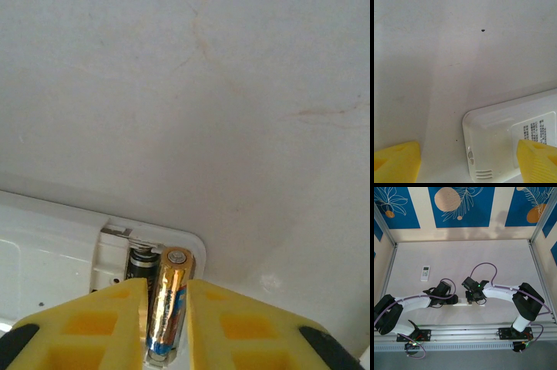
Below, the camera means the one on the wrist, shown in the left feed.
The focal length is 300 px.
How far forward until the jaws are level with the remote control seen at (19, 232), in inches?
0.6 in

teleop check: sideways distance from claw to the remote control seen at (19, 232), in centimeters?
5.0 cm left

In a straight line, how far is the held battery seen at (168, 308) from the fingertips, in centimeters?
1.1 cm

